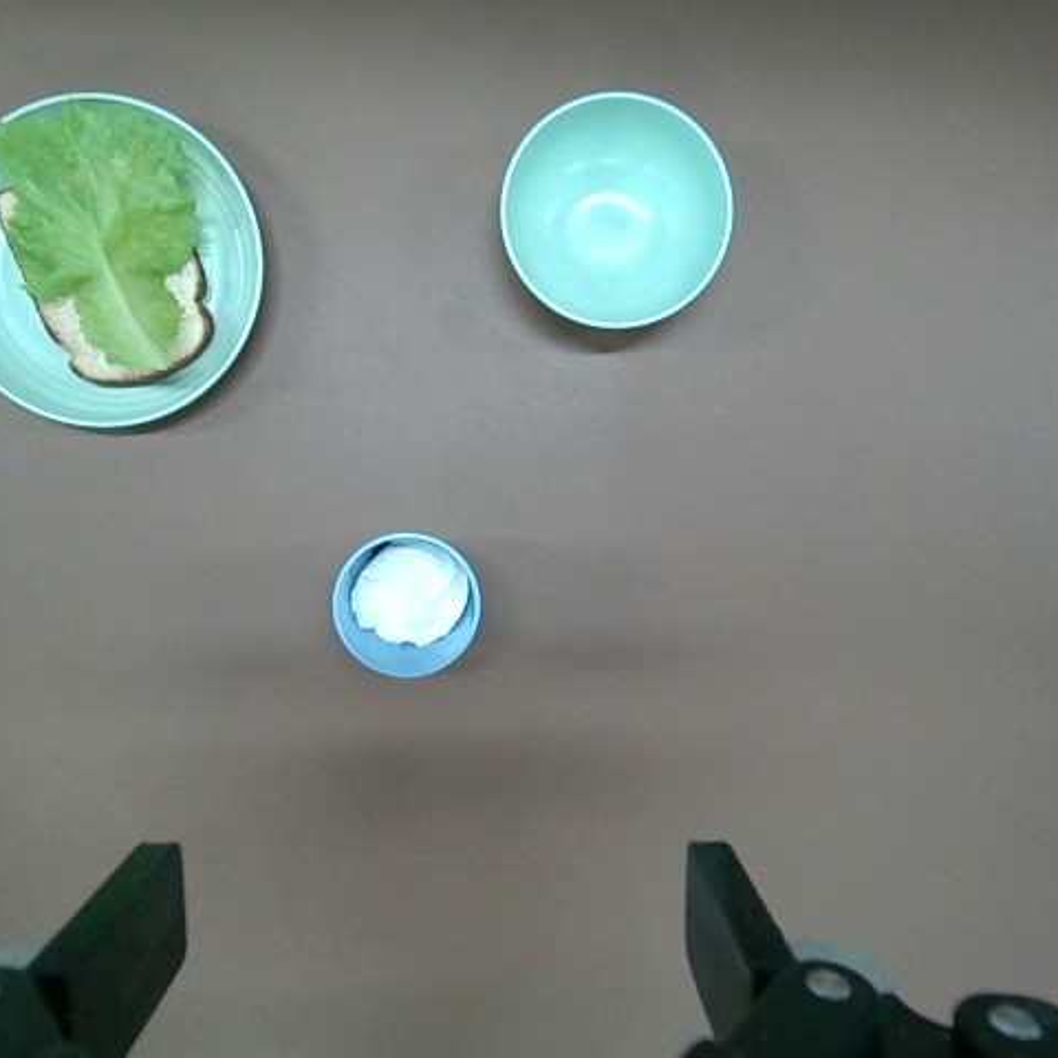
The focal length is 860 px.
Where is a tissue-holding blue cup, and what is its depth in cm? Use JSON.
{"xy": [393, 660], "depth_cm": 53.5}
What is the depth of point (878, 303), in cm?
55.0
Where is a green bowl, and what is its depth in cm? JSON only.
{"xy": [613, 203], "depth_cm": 53.0}
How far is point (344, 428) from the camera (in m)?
0.55
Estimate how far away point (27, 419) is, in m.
0.55
